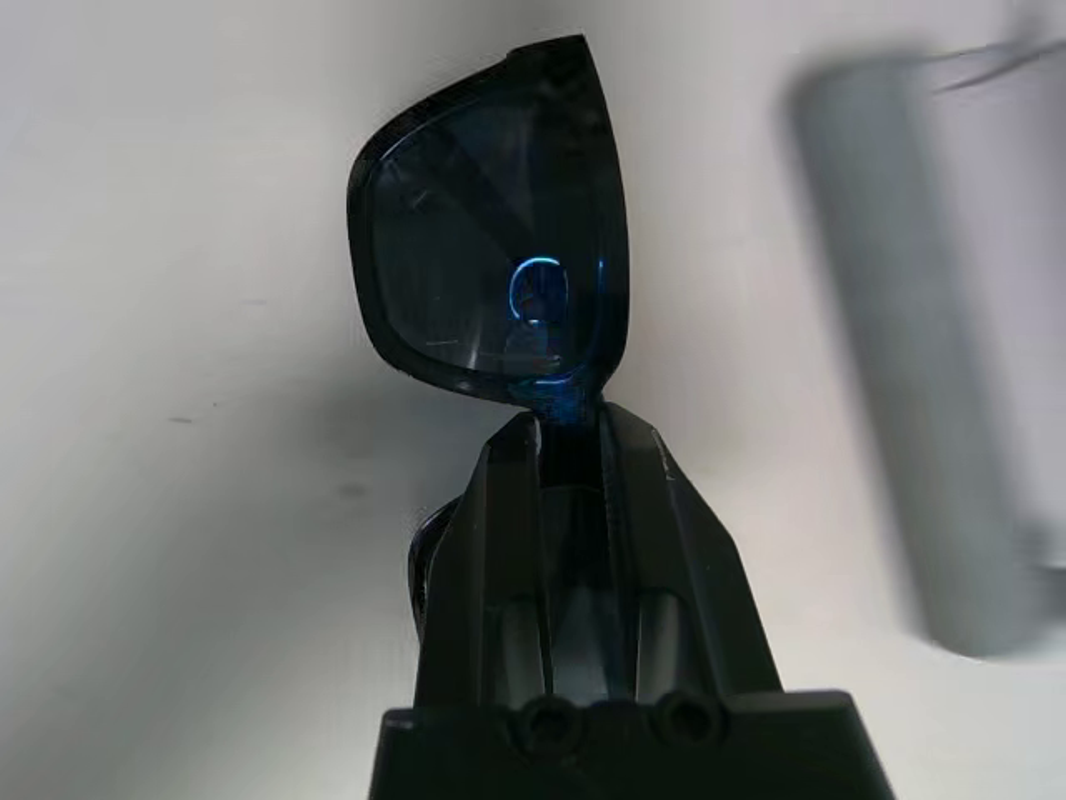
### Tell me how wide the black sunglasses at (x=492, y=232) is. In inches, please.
About 2.1in.

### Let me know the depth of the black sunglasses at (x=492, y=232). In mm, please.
Looks like 121mm.

